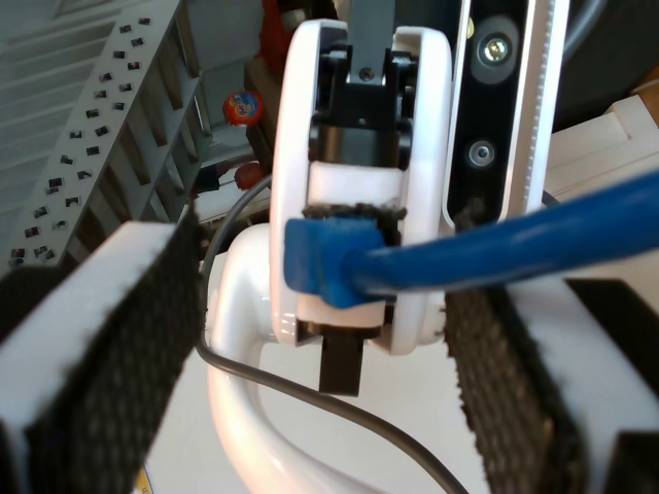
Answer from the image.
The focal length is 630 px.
When point (x=157, y=125) and point (x=590, y=131) are compared by camera distance, the farther is point (x=157, y=125).
